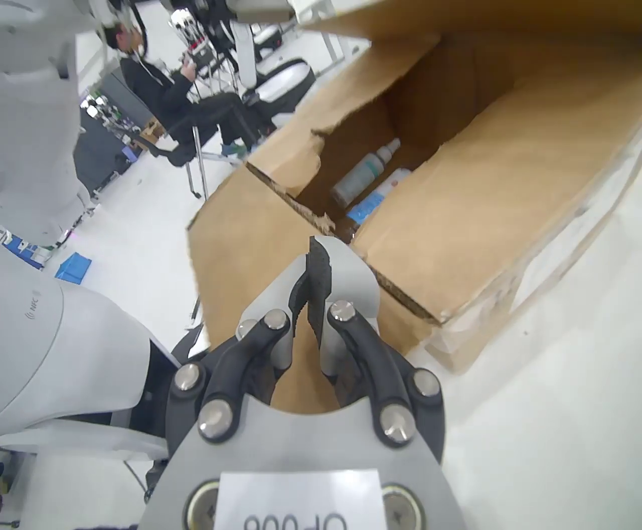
Query: Now find how far the white spray bottle at pixel <364, 171> is from the spot at pixel <253, 90>. I need it in millimeters.
Result: 2262 millimeters
Query: how far away is the white spray bottle at pixel <364, 171> from the camera in this shot
I need it in millimeters.
Result: 367 millimeters
Query: Which of the spot at pixel <120, 411> and the spot at pixel <466, 373> is at the front, depth-wise?
Result: The spot at pixel <466, 373>
Query: Please give distance of the spot at pixel <466, 107> from the spot at pixel <466, 373>. I need it in millimeters.
Result: 284 millimeters
Query: In this picture, how far from the camera is the spot at pixel <476, 204>? I need it in millimeters.
Result: 133 millimeters
Query: Is the spot at pixel <210, 99> more in the foreground than the spot at pixel <466, 107>? (Y/N)
Result: N
Query: Depth of the spot at pixel <94, 373> from the viewer? I need it in millimeters.
Result: 318 millimeters
Query: What's the range from the camera to the spot at pixel <253, 90>? I need it in millimeters.
Result: 2086 millimeters
